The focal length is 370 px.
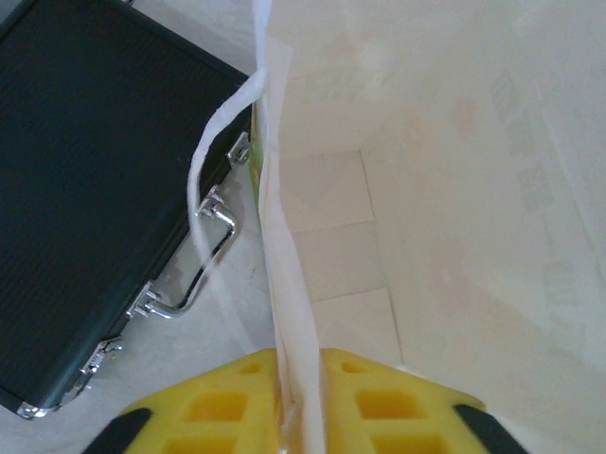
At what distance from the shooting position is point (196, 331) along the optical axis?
1.071 feet

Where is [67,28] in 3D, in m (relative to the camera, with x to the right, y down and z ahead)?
(-0.183, -0.159, 0.292)

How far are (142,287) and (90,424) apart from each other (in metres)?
0.13

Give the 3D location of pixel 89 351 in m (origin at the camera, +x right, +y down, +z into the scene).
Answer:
(-0.149, 0.088, 0.264)

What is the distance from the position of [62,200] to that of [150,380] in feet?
0.54

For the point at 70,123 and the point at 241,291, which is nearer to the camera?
the point at 70,123

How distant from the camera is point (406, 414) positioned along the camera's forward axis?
6.9cm

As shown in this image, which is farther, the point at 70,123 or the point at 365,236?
the point at 365,236

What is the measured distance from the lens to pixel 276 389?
7.1cm

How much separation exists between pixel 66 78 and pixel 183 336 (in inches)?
9.00

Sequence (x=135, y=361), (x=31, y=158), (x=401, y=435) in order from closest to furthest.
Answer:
1. (x=401, y=435)
2. (x=31, y=158)
3. (x=135, y=361)

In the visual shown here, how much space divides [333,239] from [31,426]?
0.30m

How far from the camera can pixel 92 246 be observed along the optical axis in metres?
0.27

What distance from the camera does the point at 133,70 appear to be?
0.29 m

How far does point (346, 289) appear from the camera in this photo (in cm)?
33.2

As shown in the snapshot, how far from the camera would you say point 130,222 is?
0.895 ft

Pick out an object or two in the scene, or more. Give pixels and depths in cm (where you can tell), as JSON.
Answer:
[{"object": "case handle", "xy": [210, 265], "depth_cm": 33.3}, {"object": "paper bag", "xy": [454, 189]}]

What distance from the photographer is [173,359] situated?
321 mm
